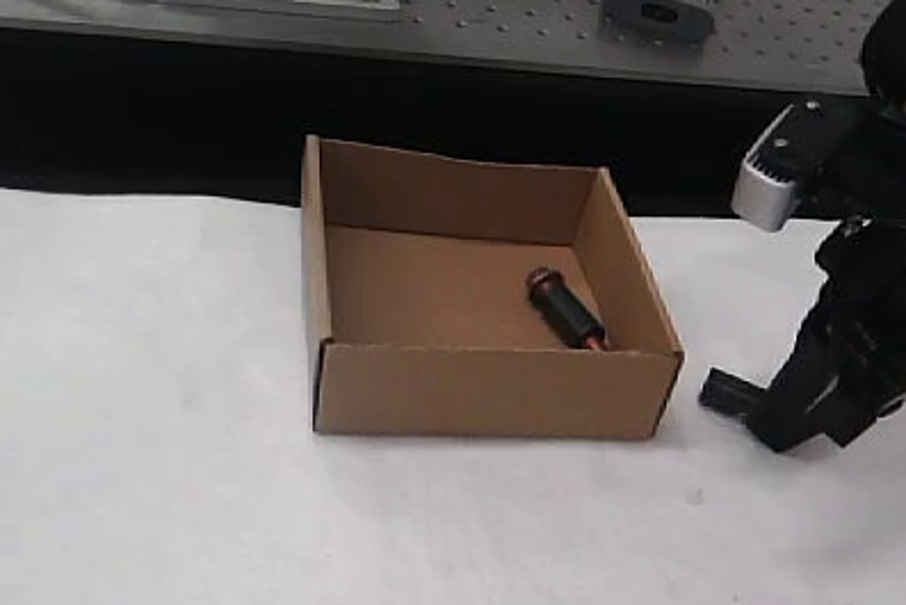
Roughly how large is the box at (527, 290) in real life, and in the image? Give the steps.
Real span ≈ 15.4 cm
Opposite edges: (305, 285), (656, 293)
Span in pixels = √((656 − 305)² + (293 − 285)²) = 351 px
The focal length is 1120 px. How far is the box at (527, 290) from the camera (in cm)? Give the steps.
Depth = focal length × real span / span in pixels = 1120 × 15.4 / 351 = 49.1 cm
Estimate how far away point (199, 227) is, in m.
0.538
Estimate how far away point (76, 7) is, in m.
0.552
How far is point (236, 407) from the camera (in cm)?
45.8
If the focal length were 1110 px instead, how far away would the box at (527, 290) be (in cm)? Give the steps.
Depth = focal length × real span / span in pixels = 1110 × 15.4 / 351 = 48.7 cm
